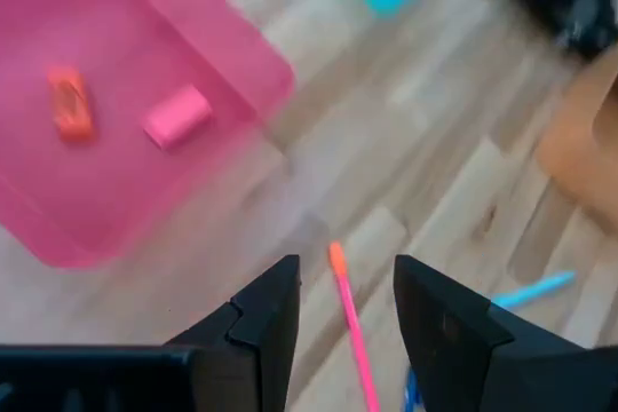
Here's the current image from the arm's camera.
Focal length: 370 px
Judging from the image, the orange eraser at x=69, y=102 is about 5.4 cm long.
The segment joining the pink eraser at x=175, y=117 and the orange eraser at x=69, y=102 has a length of 7.1 cm.
